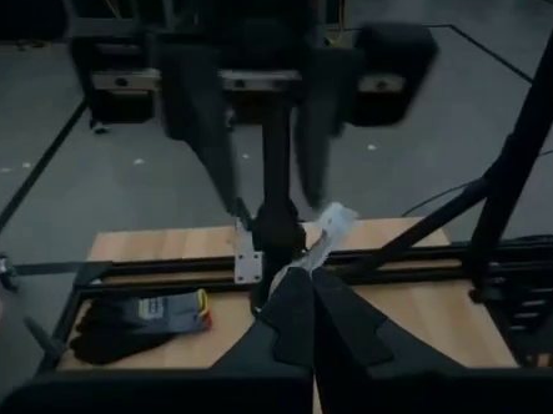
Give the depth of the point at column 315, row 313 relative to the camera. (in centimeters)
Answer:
7.9 centimeters.
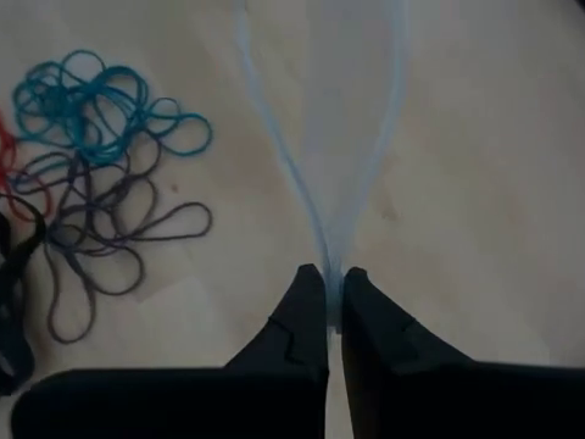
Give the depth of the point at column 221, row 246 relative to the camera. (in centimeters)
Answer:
26.8 centimeters.
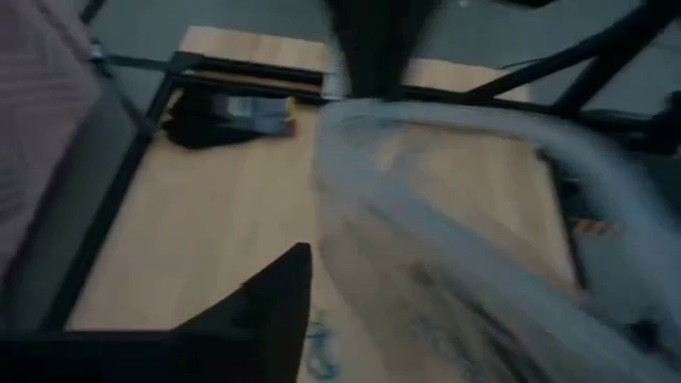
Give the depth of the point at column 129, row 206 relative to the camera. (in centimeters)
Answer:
52.3 centimeters.
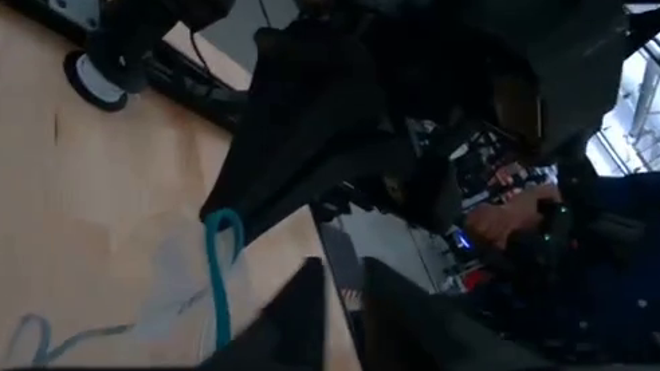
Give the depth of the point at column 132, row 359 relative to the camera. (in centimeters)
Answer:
29.5 centimeters.
